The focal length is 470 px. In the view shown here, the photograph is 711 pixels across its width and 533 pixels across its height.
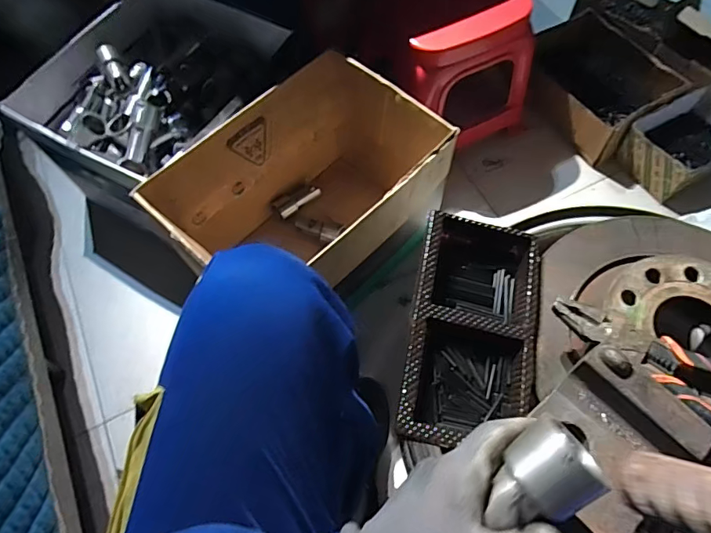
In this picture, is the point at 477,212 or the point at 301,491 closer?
the point at 301,491

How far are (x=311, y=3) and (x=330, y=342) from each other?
0.660 metres

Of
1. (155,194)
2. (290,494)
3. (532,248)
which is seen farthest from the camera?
(155,194)

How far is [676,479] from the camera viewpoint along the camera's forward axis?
0.553 ft

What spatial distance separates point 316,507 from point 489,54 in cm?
71.3

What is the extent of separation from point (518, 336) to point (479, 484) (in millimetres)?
202

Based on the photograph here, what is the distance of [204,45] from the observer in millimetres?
800

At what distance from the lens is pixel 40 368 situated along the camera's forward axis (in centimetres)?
65.3

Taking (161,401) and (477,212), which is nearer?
(161,401)

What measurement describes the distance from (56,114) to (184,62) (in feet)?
0.711

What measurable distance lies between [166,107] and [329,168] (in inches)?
12.38

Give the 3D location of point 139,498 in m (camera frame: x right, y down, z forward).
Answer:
(-0.149, 0.159, 0.322)

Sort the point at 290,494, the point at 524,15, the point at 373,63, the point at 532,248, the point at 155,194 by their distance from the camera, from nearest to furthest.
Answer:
the point at 290,494 → the point at 532,248 → the point at 155,194 → the point at 524,15 → the point at 373,63

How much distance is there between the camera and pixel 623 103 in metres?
0.962

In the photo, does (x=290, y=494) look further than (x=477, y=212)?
No

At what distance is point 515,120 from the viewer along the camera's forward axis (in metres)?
0.921

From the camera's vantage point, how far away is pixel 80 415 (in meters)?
0.762

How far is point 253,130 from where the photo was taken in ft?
2.272

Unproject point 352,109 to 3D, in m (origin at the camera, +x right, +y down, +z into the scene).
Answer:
(-0.005, -0.259, 0.771)

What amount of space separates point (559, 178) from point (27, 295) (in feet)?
3.091

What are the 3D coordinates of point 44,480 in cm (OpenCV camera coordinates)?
(-36.6, 25.1, 55.0)

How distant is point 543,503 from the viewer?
257 millimetres

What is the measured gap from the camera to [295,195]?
0.891 m
